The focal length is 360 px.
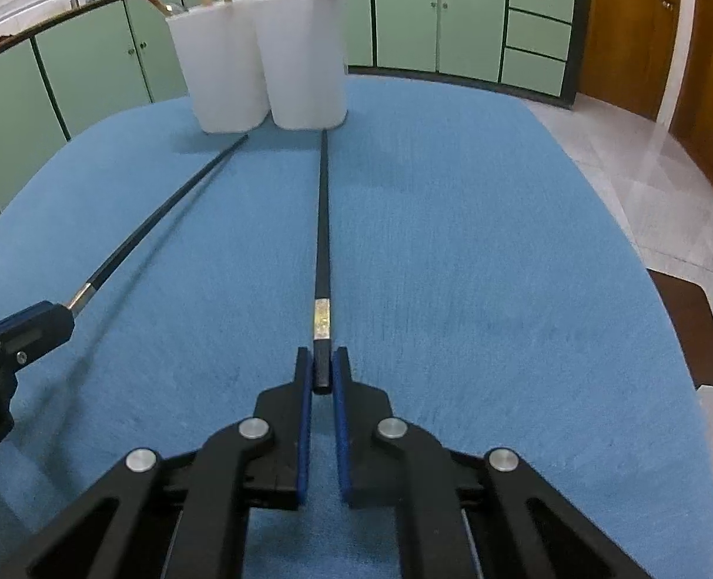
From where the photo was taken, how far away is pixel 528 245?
0.200 meters

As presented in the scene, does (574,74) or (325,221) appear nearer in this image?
(325,221)

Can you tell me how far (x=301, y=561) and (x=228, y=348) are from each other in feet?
0.327

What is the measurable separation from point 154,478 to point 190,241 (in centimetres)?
17.3

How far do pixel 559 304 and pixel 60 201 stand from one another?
40.1 cm

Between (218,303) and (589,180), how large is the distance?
1.468 m

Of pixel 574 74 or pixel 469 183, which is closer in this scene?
pixel 469 183

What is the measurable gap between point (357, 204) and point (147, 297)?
138 millimetres

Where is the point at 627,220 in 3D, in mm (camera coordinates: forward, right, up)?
(1015, 991, 230)

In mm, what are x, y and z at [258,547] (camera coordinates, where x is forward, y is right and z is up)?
(103, -33, -95)

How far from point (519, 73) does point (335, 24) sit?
1925 mm

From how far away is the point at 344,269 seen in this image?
0.189 m

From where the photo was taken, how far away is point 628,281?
0.182m

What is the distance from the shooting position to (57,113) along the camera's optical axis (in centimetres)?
92.0

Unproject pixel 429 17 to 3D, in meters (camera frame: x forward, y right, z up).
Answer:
(1.502, 0.436, 1.436)

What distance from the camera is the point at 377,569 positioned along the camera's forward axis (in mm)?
99

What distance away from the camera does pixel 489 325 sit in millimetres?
165

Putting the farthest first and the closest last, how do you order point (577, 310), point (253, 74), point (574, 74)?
point (574, 74) > point (253, 74) > point (577, 310)

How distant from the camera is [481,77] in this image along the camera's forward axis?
1693 millimetres

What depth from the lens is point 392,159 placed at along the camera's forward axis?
259 millimetres

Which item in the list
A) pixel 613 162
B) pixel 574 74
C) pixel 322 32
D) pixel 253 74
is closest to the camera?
pixel 322 32

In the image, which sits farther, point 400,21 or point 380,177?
point 400,21

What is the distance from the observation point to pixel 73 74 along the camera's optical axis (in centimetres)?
91.2
